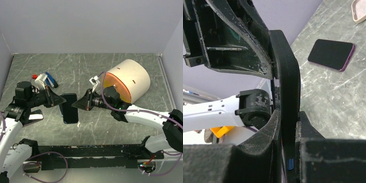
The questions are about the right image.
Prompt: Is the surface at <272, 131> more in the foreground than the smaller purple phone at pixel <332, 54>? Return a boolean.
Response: true

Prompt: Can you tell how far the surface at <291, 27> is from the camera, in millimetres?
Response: 627 mm

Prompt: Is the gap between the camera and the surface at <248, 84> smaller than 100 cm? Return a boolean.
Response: true

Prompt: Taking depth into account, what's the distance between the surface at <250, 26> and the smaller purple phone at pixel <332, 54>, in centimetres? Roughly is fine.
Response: 31 cm

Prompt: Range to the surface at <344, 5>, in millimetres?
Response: 458 mm

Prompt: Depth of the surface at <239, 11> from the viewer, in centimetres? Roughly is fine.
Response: 17 cm

